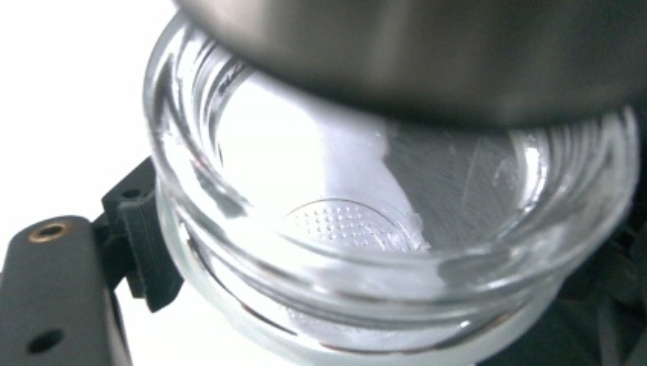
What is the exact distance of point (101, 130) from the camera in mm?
228

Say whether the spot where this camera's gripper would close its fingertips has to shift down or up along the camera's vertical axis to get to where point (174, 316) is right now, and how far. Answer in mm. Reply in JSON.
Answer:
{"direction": "down", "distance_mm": 73}

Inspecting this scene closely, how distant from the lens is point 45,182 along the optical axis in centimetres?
20.3

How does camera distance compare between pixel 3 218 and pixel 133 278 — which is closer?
pixel 133 278

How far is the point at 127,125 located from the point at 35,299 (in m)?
0.207

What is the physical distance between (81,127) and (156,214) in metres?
0.204

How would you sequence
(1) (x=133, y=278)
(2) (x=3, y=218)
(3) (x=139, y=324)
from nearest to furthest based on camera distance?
(1) (x=133, y=278) → (3) (x=139, y=324) → (2) (x=3, y=218)

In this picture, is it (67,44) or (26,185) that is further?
(67,44)

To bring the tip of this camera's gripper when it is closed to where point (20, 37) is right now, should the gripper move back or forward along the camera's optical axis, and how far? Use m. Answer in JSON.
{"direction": "forward", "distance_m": 0.165}

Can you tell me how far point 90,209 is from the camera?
7.72 inches

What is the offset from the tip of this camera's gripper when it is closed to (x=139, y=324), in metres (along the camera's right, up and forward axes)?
(-0.098, -0.076, 0.058)

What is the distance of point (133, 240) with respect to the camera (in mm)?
74

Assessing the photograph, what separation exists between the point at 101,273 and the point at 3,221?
19.1 centimetres

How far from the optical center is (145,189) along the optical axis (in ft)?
0.256

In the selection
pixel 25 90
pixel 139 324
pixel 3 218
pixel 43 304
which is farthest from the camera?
pixel 25 90

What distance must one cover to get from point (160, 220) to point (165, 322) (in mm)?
117

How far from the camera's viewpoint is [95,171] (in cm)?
21.0

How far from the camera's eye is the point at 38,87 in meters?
0.245

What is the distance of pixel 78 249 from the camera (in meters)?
0.065

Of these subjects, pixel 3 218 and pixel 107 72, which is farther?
pixel 107 72

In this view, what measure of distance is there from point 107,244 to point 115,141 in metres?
0.184

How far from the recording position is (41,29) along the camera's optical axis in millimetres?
281

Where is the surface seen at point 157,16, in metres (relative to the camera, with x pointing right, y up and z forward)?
(-0.152, 0.154, 0.302)

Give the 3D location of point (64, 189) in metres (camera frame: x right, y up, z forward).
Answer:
(-0.159, -0.004, 0.202)

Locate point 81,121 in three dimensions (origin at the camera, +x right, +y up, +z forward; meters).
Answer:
(-0.170, 0.044, 0.231)

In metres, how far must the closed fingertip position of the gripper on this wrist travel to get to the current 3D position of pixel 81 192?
0.180

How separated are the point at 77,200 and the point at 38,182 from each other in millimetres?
29
